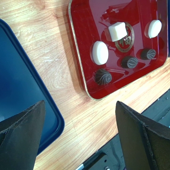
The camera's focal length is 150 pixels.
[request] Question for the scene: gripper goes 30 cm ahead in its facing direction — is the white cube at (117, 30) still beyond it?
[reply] nope
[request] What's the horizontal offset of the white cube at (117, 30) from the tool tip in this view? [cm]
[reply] 6.1 cm right, approximately.
